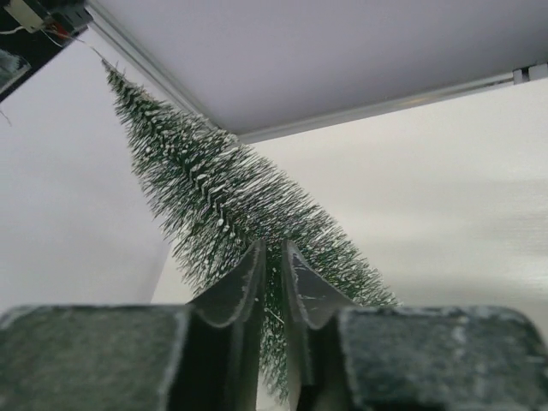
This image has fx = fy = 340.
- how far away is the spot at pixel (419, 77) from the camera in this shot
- 0.597 meters
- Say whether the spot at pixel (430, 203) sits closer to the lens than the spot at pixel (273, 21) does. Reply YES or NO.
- YES
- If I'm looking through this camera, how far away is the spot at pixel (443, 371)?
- 0.031 meters
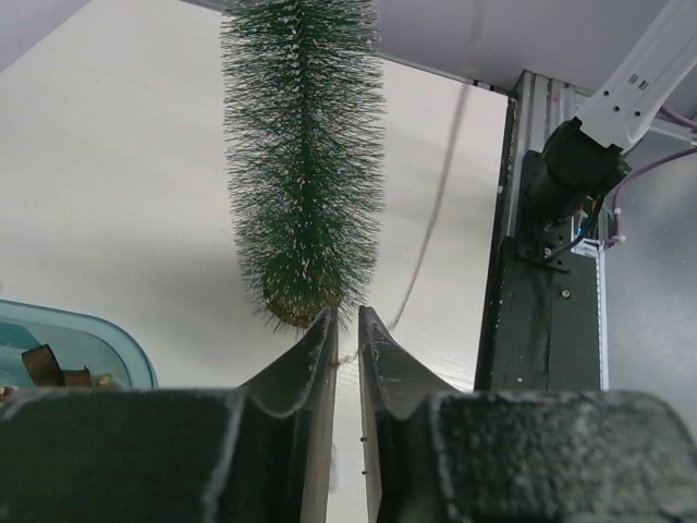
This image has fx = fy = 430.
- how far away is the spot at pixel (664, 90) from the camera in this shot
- 0.377 meters
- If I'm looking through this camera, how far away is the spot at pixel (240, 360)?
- 0.419 meters
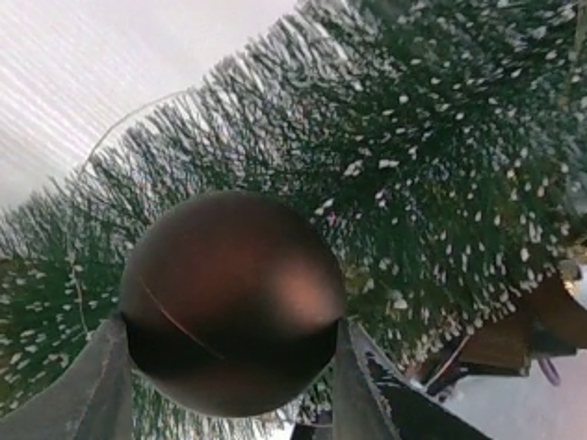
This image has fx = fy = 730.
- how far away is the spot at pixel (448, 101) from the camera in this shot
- 0.189 meters
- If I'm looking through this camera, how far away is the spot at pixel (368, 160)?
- 0.203 meters
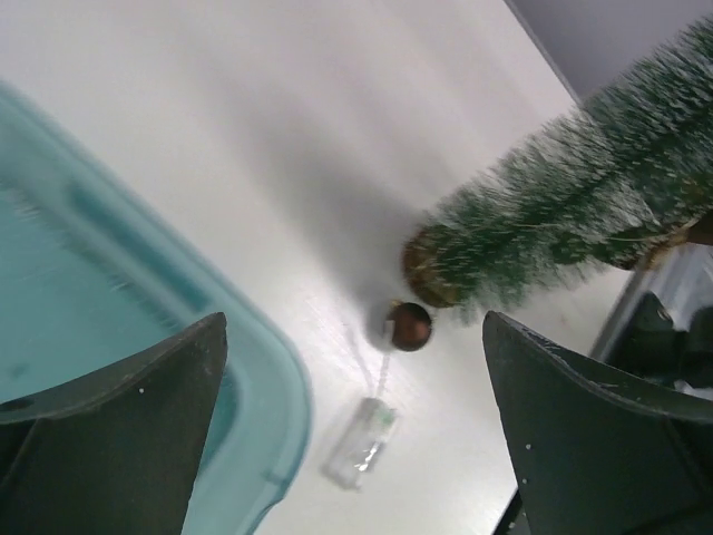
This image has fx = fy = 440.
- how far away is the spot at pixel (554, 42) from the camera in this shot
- 0.693 meters
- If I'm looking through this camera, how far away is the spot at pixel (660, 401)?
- 0.075 meters
